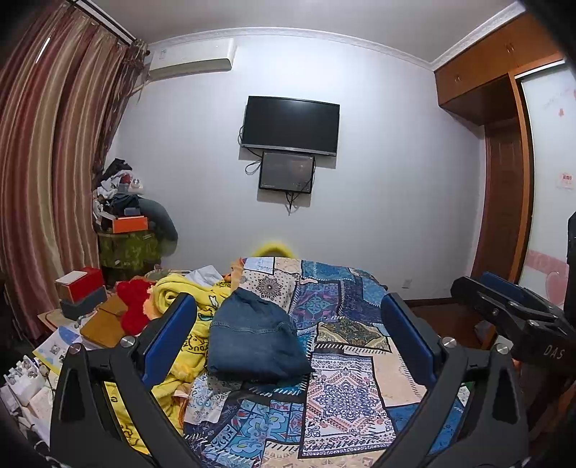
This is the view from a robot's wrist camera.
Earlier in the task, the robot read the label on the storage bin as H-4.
what depth is the bedspread located at (x=346, y=396) at
In centimeters, please. around 37 cm
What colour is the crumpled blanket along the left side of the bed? The crumpled blanket is yellow.
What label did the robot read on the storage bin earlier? The label on the storage bin was H-4.
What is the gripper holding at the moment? Nothing
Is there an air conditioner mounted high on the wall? Yes, there is an air conditioner high on the wall.
Who is nearer to the camera, the blue denim garment located at (x=254, y=338) or the point at (x=328, y=284)? the blue denim garment located at (x=254, y=338)
Which one is closer to the lens, the crumpled yellow blanket located at (x=196, y=288) or the point at (x=127, y=328), in this image? the point at (x=127, y=328)
